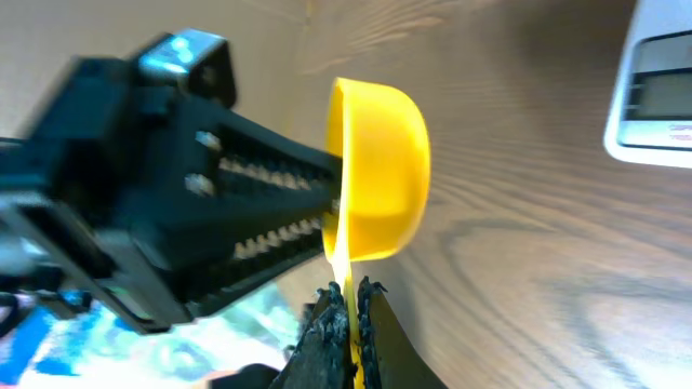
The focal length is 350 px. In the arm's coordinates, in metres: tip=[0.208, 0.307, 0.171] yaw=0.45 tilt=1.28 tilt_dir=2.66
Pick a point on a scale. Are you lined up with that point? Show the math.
Scale: at (647, 138)
Where the gripper would land if lowered vertically: (675, 340)
Gap right in the picture: about 0.029 m, after correcting for the viewing angle (in raw pixels, the point is left of the landing spot)
Gap up in the picture: about 0.092 m
Picture right, in the arm's axes = (cos(yaw), sin(yaw)) = (cos(0.45), sin(0.45)) = (0.900, 0.435)
Picture up, in the arm's axes = (-sin(yaw), cos(yaw)) = (-0.435, 0.900)
Move = gap right * picture right + gap up * picture up = 0.029 * (0.900, 0.435) + 0.092 * (-0.435, 0.900) = (-0.014, 0.095) m
New position = tip + move = (0.208, 0.307) + (-0.014, 0.095) = (0.194, 0.402) m
Distance to move = sqrt((-0.014)^2 + 0.095^2) = 0.096 m
Lined up (within 0.02 m)? 0.096 >= 0.02, so no
